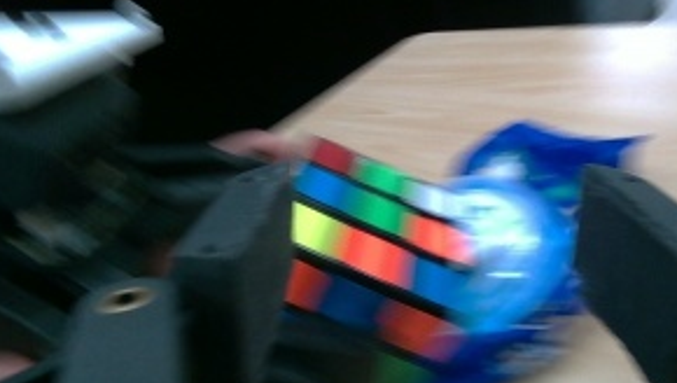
**i need the depth for the spot at pixel <204, 120>
A) 109.5 centimetres
B) 32.6 centimetres
C) 73.1 centimetres
D) 48.8 centimetres**
A) 109.5 centimetres

**i need the depth for the spot at pixel <150, 202>
A) 12.8 centimetres
B) 26.2 centimetres
C) 18.3 centimetres
D) 37.4 centimetres**
C) 18.3 centimetres

**i need the depth for the spot at pixel <517, 138>
A) 33.0 centimetres
B) 109.7 centimetres
C) 60.1 centimetres**
A) 33.0 centimetres

**i need the depth for the spot at pixel <598, 190>
A) 5.5 centimetres
B) 11.2 centimetres
C) 7.9 centimetres**
C) 7.9 centimetres

**i need the depth for the spot at pixel <395, 108>
A) 50.8 centimetres
B) 30.8 centimetres**
A) 50.8 centimetres

**i need the depth for the spot at pixel <421, 57>
A) 30.2 centimetres
B) 119.7 centimetres
C) 60.1 centimetres**
C) 60.1 centimetres

